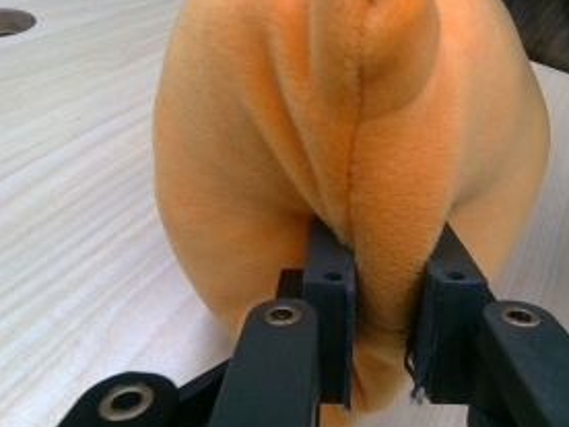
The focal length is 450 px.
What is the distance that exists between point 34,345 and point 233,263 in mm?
95

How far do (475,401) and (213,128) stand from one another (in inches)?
2.69

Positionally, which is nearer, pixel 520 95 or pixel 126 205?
pixel 520 95

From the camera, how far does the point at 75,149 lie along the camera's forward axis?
23.6cm

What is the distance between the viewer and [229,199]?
9.5cm

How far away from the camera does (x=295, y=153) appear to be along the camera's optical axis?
8.0 centimetres

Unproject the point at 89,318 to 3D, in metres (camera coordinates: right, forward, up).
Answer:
(-0.069, 0.167, -0.038)

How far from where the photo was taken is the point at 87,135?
0.806ft

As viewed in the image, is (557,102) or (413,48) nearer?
(413,48)

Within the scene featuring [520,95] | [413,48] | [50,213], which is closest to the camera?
[413,48]

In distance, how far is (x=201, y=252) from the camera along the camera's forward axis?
0.11m

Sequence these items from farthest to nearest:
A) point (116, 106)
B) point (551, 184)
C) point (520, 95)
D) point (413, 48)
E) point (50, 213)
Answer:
point (116, 106)
point (551, 184)
point (50, 213)
point (520, 95)
point (413, 48)

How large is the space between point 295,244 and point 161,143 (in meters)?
0.04

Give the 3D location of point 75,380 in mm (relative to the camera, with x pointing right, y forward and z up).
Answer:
(-66, 150, -54)

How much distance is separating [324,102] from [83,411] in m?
0.06

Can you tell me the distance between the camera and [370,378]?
0.10 metres

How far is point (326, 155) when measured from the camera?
0.247ft

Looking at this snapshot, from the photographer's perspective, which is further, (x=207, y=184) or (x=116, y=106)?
(x=116, y=106)

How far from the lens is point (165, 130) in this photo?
0.316 feet

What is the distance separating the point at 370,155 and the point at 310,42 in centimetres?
2.0

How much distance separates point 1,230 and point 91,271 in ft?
0.15

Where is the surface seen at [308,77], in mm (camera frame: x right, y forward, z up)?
(4, 72, 22)

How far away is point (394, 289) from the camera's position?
0.08 m
